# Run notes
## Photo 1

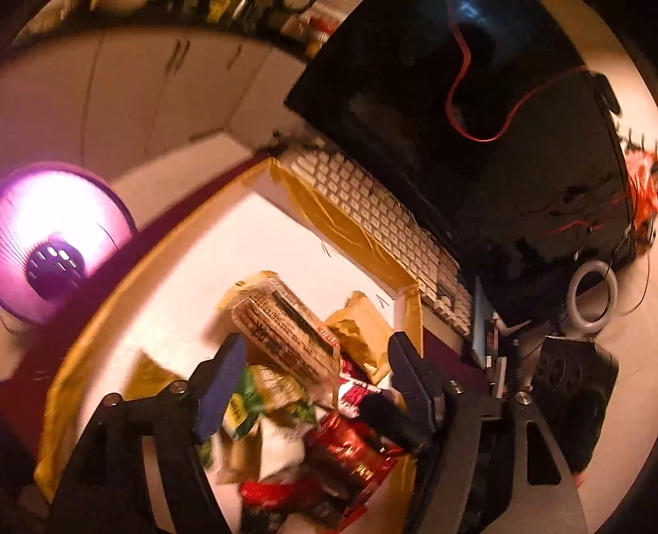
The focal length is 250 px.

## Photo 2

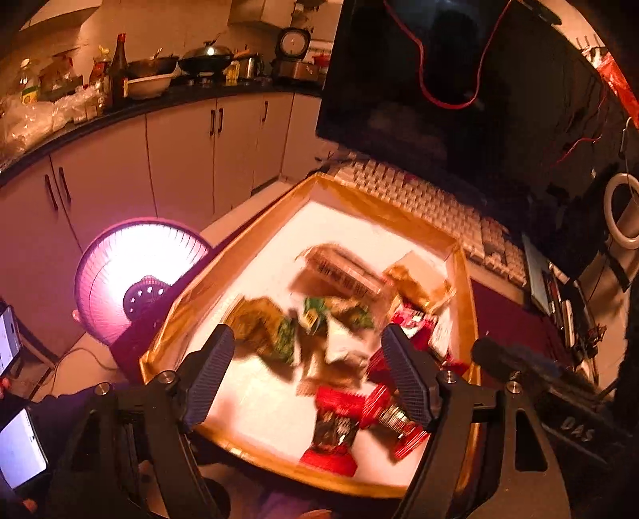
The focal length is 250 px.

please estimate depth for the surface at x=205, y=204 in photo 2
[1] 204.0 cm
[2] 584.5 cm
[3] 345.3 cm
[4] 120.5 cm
4
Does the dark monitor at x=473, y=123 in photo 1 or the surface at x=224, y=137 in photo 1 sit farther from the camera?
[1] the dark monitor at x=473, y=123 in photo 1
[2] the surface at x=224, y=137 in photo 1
2
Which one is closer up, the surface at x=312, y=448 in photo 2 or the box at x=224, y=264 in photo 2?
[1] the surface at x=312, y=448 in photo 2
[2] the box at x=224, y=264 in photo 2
1
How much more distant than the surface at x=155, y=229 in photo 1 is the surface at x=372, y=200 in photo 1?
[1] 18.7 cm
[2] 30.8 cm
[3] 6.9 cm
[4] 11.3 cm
1
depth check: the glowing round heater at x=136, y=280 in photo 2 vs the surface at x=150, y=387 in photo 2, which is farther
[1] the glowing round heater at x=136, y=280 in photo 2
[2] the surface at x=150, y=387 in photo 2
1
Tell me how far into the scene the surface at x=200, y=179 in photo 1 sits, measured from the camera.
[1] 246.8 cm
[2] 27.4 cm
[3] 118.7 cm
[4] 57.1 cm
3
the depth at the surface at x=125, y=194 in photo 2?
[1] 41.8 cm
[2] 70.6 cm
2
